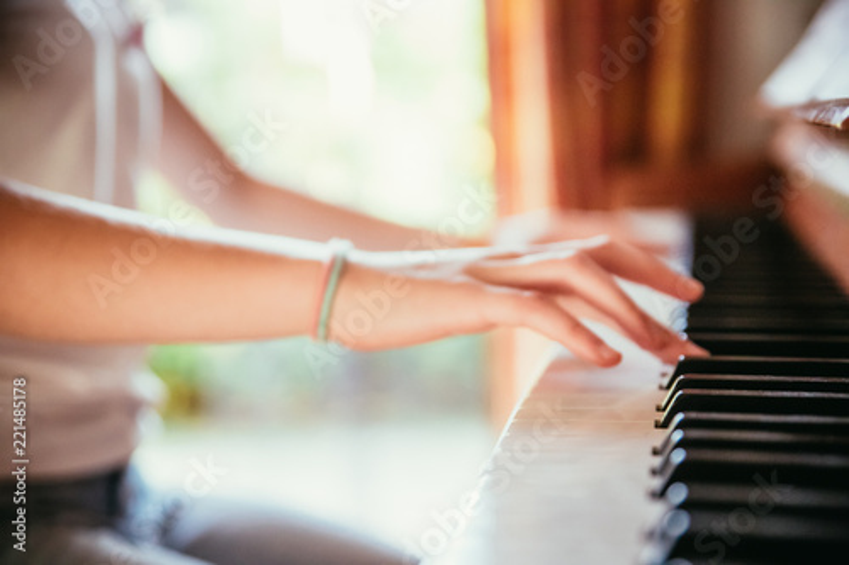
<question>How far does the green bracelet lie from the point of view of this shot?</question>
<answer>588 mm</answer>
